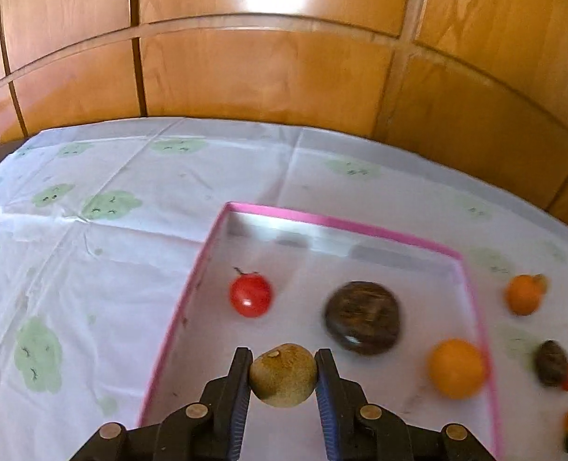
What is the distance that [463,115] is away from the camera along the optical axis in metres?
0.342

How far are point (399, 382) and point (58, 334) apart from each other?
230 mm

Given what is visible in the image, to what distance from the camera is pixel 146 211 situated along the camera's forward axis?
23.5 cm

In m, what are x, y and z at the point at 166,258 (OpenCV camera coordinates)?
(-0.087, 0.018, 0.199)

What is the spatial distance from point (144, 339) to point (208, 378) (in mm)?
50

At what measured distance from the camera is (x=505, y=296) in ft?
0.702

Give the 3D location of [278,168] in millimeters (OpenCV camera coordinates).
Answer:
(-6, -66, 300)

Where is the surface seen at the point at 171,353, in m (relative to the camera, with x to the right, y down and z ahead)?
(-0.056, 0.059, 0.125)

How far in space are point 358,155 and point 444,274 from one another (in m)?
0.195

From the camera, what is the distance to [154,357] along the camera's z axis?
5.70 inches

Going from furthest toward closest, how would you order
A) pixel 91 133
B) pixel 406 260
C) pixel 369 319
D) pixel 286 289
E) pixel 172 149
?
pixel 91 133 → pixel 172 149 → pixel 406 260 → pixel 286 289 → pixel 369 319

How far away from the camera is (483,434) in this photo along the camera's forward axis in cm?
10.5

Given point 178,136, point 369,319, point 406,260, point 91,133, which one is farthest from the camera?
point 91,133

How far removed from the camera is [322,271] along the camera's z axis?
201mm

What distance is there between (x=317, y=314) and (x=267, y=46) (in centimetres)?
35.1

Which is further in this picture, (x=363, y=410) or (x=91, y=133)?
(x=91, y=133)

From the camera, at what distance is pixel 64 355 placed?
5.27 inches

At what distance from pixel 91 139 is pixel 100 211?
0.212m

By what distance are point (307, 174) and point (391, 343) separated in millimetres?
197

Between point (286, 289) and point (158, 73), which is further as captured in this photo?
point (158, 73)

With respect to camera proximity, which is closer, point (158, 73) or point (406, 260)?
point (406, 260)

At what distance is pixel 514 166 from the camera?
1.187ft

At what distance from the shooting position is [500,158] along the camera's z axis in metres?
0.363
